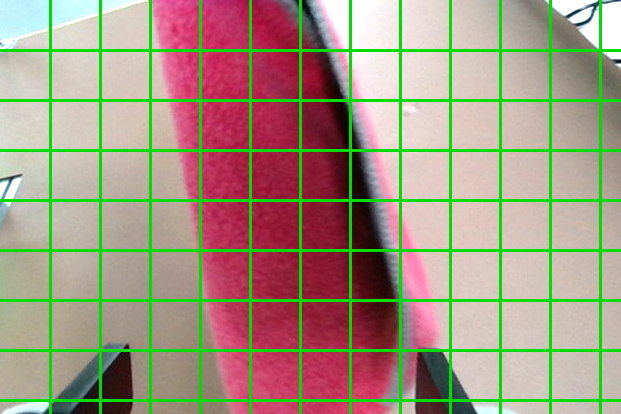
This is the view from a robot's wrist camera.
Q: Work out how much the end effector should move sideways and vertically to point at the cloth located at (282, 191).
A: 0.002 m right, 0.056 m up
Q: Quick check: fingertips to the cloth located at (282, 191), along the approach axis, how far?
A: 0.006 m
